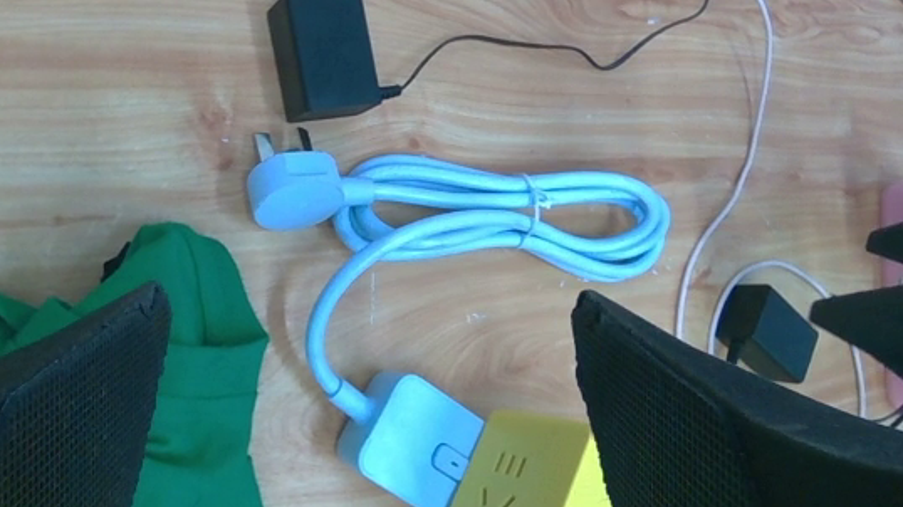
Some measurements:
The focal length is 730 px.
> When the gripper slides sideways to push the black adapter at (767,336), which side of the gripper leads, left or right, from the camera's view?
right
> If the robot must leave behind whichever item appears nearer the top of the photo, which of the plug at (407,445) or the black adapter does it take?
the plug
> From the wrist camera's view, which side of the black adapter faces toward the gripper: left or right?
left
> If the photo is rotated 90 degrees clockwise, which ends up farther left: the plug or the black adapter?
the plug
